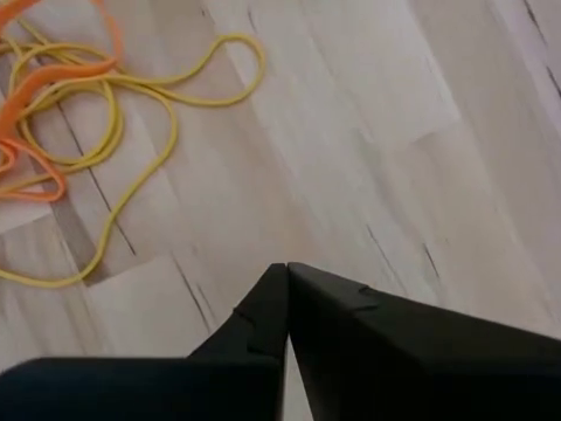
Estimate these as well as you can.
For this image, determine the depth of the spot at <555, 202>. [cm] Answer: 18.5 centimetres
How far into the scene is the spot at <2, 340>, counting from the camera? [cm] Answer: 12.5 centimetres
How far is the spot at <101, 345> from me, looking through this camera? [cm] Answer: 13.3 centimetres
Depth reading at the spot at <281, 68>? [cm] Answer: 16.0 centimetres
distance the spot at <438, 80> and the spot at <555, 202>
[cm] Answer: 7.9 centimetres
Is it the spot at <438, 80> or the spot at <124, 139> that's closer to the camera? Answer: the spot at <124, 139>
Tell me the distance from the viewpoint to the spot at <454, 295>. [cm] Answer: 16.8 centimetres
